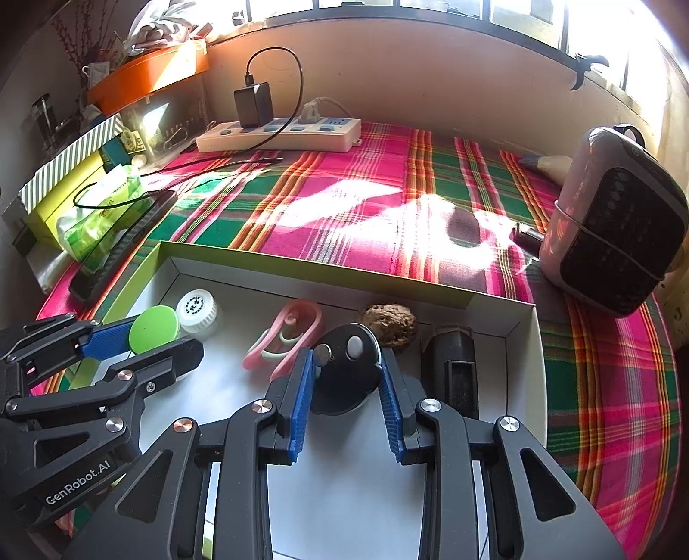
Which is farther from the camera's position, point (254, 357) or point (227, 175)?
point (227, 175)

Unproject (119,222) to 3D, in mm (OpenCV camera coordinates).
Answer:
(-268, -79, 227)

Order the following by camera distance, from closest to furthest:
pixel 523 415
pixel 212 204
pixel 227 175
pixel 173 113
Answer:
1. pixel 523 415
2. pixel 212 204
3. pixel 227 175
4. pixel 173 113

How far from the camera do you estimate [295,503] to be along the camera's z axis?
0.093 metres

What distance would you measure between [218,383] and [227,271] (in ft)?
0.230

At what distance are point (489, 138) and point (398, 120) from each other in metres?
0.158

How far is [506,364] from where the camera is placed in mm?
129

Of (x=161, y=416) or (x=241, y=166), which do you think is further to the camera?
(x=241, y=166)

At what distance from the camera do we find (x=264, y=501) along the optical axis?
0.048 meters

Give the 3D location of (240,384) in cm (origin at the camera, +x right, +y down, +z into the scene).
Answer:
(-5.5, 5.2, 13.0)

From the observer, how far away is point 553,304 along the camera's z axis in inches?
6.05

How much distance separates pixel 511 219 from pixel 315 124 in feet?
0.879

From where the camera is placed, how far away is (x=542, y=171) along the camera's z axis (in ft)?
0.892

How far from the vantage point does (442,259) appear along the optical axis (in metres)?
0.182

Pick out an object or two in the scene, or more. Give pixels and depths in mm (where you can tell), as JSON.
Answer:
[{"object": "round black disc", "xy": [344, 370], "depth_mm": 109}, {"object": "small pink heater", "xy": [615, 228]}, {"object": "walnut", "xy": [389, 323], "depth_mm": 120}, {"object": "pink clip", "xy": [286, 333], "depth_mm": 133}, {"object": "plaid cloth", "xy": [365, 206], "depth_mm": 220}]

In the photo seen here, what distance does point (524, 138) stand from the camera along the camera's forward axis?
310 millimetres

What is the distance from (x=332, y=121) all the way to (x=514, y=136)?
0.299m

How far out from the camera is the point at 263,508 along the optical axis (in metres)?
0.045
